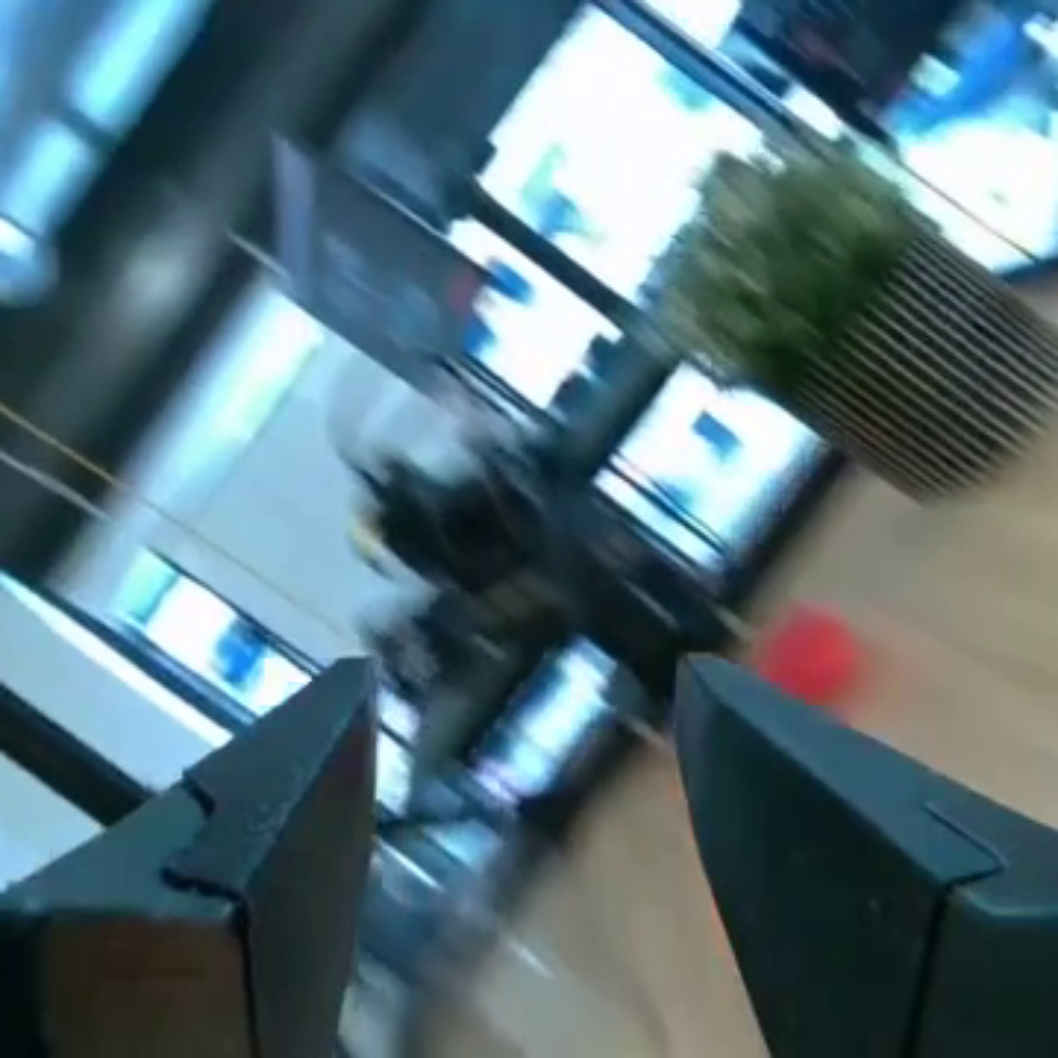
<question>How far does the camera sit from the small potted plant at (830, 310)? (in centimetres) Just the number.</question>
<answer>52.6</answer>
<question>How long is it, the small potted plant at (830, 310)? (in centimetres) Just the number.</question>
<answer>22.7</answer>
